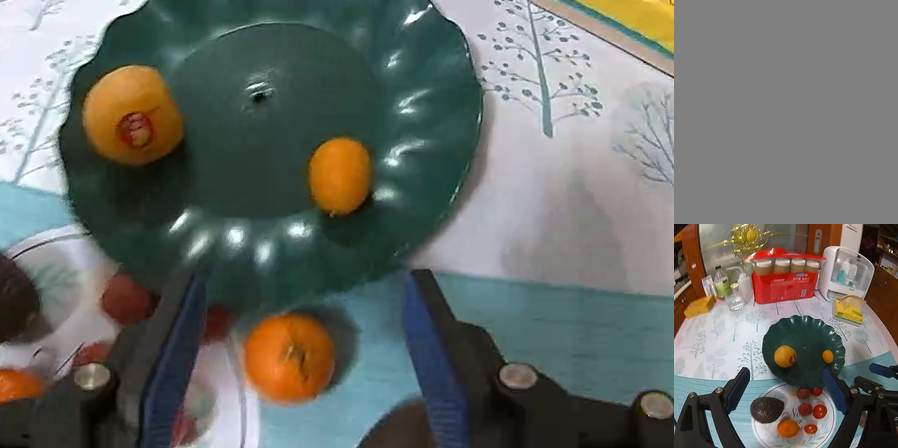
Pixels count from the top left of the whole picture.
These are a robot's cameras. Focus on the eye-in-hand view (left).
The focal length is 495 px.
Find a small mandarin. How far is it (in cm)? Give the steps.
Location: (339, 176)
Endpoints: (341, 138), (341, 216)
Size in the image = 216 - 138 = 78 px
Actual size ~ 3.8 cm
Depth = focal length * actual size / size in the image = 495 * 3.8 / 78 = 24.1 cm
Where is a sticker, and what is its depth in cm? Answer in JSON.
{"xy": [135, 132], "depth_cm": 24.4}
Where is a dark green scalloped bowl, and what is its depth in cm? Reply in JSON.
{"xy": [382, 18], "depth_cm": 30.2}
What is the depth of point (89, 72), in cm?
29.4
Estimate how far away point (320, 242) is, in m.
0.24
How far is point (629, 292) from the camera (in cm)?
21.2
